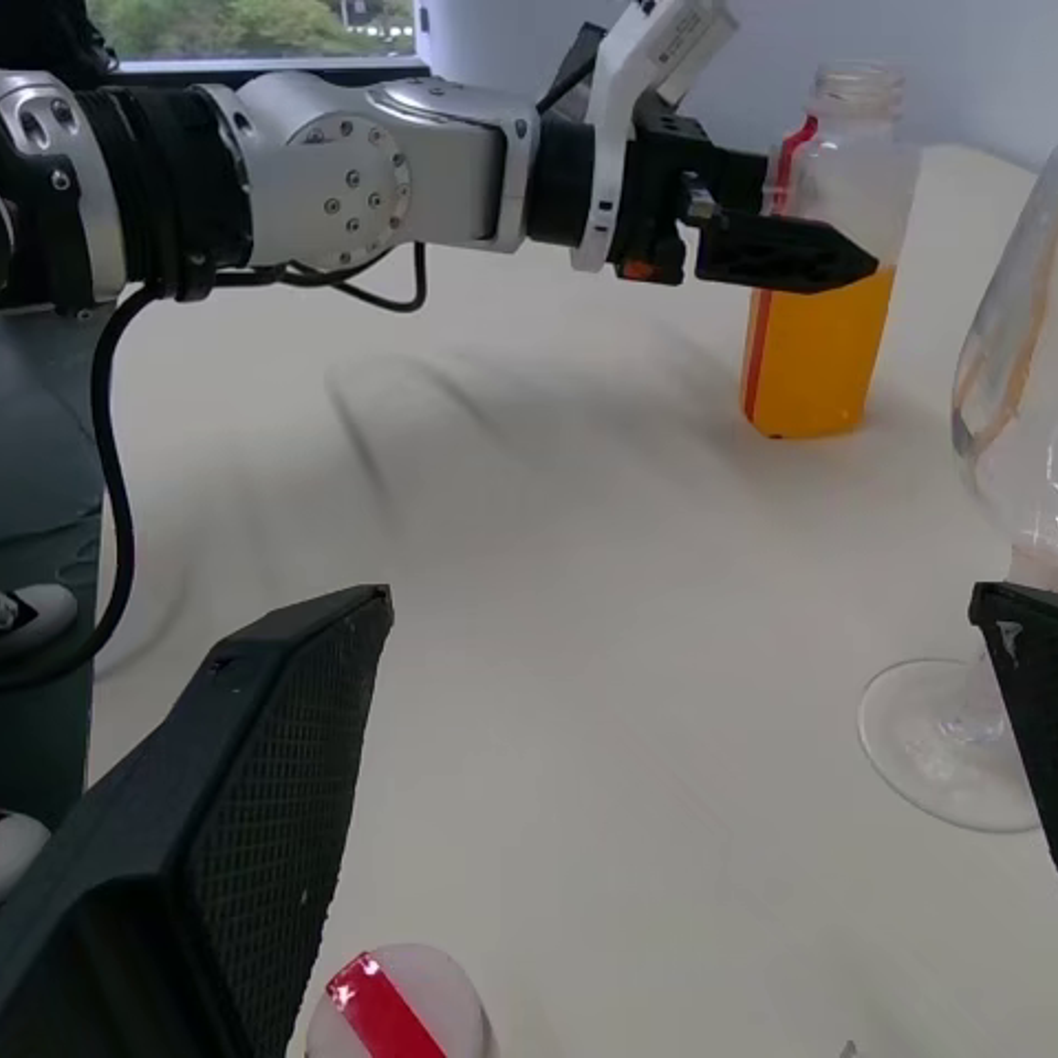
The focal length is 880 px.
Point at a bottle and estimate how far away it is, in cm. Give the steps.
Location: (810, 364)
Edge pixels: (787, 438), (868, 65)
Span in pixels = √((868 - 787)² + (438 - 65)²) = 382 px
Physical span ≈ 15.5 cm
Depth = focal length · physical span / span in pixels = 880 · 15.5 / 382 = 35.7 cm
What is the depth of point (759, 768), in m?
0.262
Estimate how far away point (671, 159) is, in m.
0.332
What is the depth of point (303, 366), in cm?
44.6
